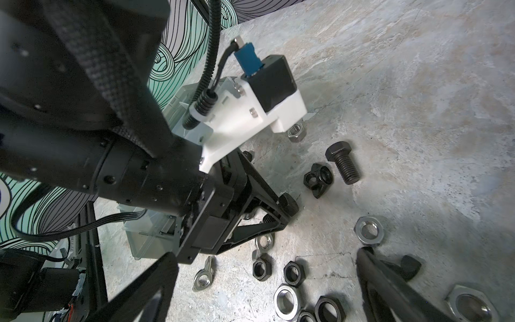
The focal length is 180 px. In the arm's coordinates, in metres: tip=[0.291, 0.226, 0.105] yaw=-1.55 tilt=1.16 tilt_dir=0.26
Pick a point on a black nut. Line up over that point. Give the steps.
Black nut: at (294, 270)
Going straight down, the gripper lands at: (317, 277)
Offset right in the picture ≈ -0.021 m
Offset up in the picture ≈ 0.006 m
Picture right, in the arm's axes = (cos(yaw), sin(yaw)) = (cos(-1.55), sin(-1.55)) = (0.021, -1.000)
Picture up, in the arm's axes = (-sin(yaw), cos(yaw)) = (1.000, 0.021)
Move = offset right × picture right + offset up × picture up = -0.021 × (0.021, -1.000) + 0.006 × (1.000, 0.021) = (0.006, 0.021) m
Goal = tip + move = (0.291, 0.226) + (0.006, 0.021) = (0.297, 0.247) m
Length of the move = √(0.006² + 0.021²) = 0.022 m
Lined up before the move (within 0.02 m)? 0.022 ≥ 0.02, so no
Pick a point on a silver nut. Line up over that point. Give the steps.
Silver nut: at (297, 136)
Going straight down, the gripper lands at: (317, 277)
Offset right in the picture ≈ 0.005 m (measured parallel to the ground, though from here the point appears left of the landing spot)
Offset up in the picture ≈ 0.150 m
Picture right, in the arm's axes = (cos(yaw), sin(yaw)) = (cos(-1.55), sin(-1.55)) = (0.021, -1.000)
Picture up, in the arm's axes = (-sin(yaw), cos(yaw)) = (1.000, 0.021)
Move = offset right × picture right + offset up × picture up = 0.005 × (0.021, -1.000) + 0.150 × (1.000, 0.021) = (0.150, -0.002) m
Goal = tip + move = (0.291, 0.226) + (0.150, -0.002) = (0.441, 0.224) m
Length of the move = √(0.150² + (-0.002)²) = 0.150 m
Lined up before the move (within 0.02 m)? 0.150 ≥ 0.02, so no
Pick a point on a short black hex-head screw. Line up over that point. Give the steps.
Short black hex-head screw: at (337, 152)
Going straight down, the gripper lands at: (317, 277)
Offset right in the picture ≈ 0.046 m
Offset up in the picture ≈ 0.101 m
Picture right, in the arm's axes = (cos(yaw), sin(yaw)) = (cos(-1.55), sin(-1.55)) = (0.021, -1.000)
Picture up, in the arm's axes = (-sin(yaw), cos(yaw)) = (1.000, 0.021)
Move = offset right × picture right + offset up × picture up = 0.046 × (0.021, -1.000) + 0.101 × (1.000, 0.021) = (0.102, -0.044) m
Goal = tip + move = (0.291, 0.226) + (0.102, -0.044) = (0.393, 0.182) m
Length of the move = √(0.102² + (-0.044)²) = 0.111 m
Lined up before the move (within 0.02 m)? 0.111 ≥ 0.02, so no
